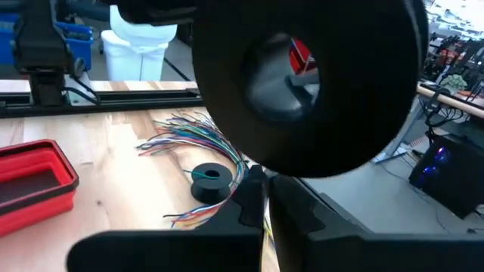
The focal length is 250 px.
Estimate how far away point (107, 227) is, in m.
0.318
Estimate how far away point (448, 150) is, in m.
1.872
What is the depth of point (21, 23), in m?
0.401
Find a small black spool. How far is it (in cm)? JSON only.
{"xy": [210, 189], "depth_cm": 37.6}
